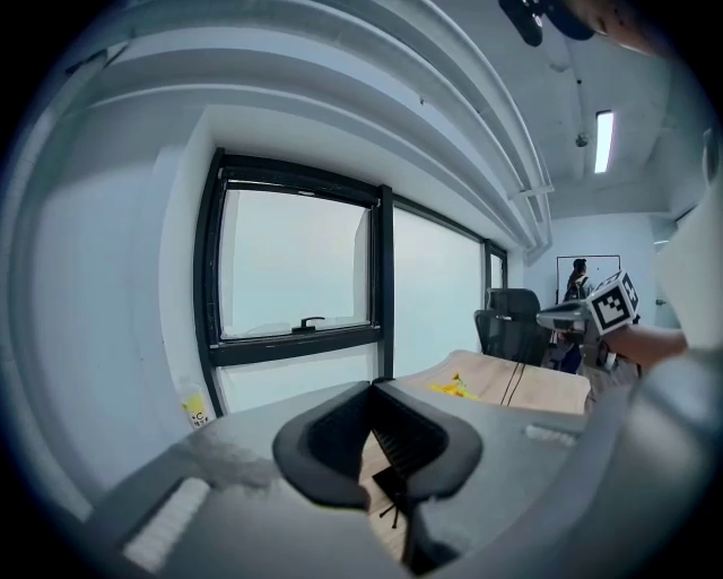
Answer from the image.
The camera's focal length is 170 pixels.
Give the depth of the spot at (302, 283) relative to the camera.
Approx. 827 millimetres.
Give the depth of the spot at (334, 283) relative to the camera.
Approx. 920 millimetres.
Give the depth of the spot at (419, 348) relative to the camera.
Approx. 1251 millimetres.
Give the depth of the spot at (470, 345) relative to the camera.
Approx. 1756 millimetres.
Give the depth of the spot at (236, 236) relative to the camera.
Approx. 653 millimetres.
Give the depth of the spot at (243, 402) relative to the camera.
Approx. 643 millimetres.
